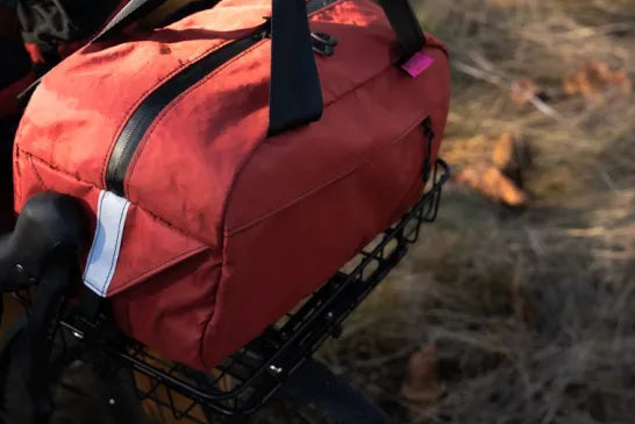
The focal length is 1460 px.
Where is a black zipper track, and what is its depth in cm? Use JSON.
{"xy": [183, 85], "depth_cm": 110.3}
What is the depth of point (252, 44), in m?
1.16
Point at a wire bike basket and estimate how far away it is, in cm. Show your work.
Position in the image: (276, 341)
Endpoints: (140, 397), (436, 216)
Span in pixels = sqrt((436 - 140)^2 + (397 - 216)^2) = 347 px
Real span ≈ 29.1 cm
Distance from the camera = focal length * real span / span in pixels = 1460 * 29.1 / 347 = 122.4 cm
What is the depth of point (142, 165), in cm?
106.3
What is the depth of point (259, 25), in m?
1.18
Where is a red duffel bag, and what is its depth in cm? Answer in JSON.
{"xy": [241, 139], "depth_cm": 107.1}
